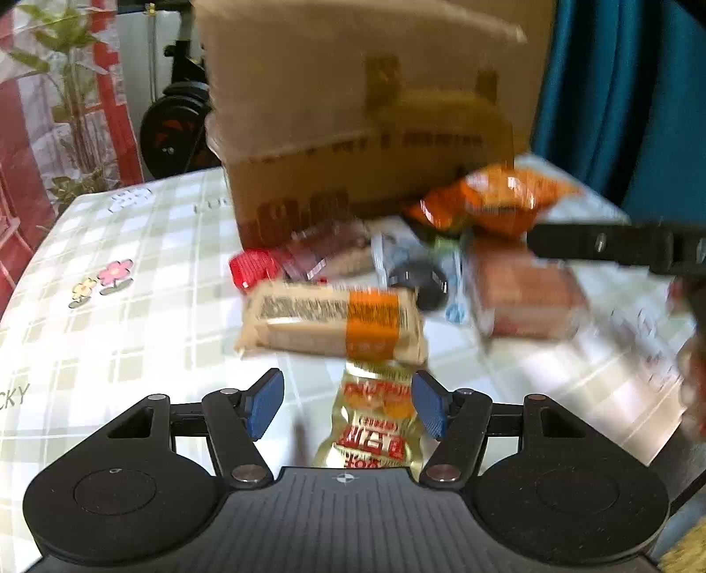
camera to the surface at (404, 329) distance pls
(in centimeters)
about 20 cm
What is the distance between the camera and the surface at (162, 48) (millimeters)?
about 1026 mm
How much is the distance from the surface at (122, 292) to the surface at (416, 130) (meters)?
about 0.31 m
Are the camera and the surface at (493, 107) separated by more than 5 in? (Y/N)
Y
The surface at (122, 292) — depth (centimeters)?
about 26 cm
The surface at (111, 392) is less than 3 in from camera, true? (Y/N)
N
